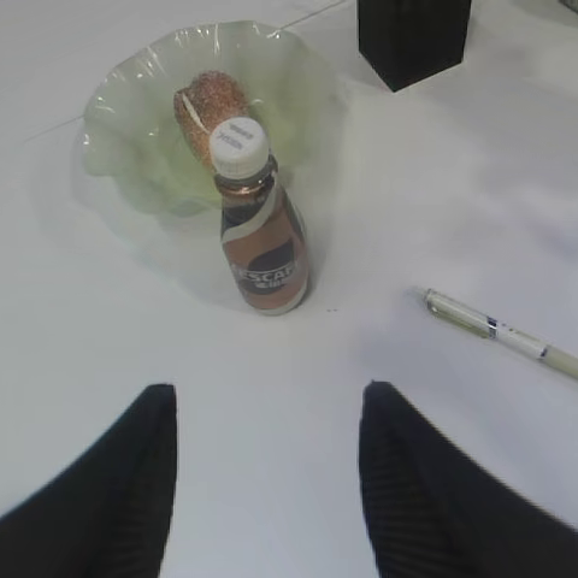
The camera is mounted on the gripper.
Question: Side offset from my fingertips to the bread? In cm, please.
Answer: Left by 5.0 cm

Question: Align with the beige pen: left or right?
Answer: Right

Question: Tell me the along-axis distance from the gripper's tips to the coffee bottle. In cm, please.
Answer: Approximately 24.3 cm

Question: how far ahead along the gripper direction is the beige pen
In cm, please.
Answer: Approximately 24.9 cm

